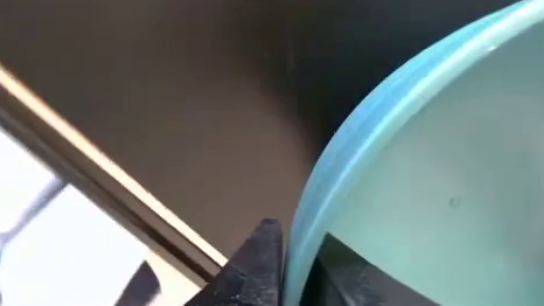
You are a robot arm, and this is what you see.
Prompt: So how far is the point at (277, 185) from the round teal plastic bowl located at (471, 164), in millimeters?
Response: 77 millimeters

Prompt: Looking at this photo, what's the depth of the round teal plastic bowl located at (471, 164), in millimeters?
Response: 119 millimeters

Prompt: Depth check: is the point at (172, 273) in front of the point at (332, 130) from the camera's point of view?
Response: no

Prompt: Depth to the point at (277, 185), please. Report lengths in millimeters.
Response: 167 millimeters

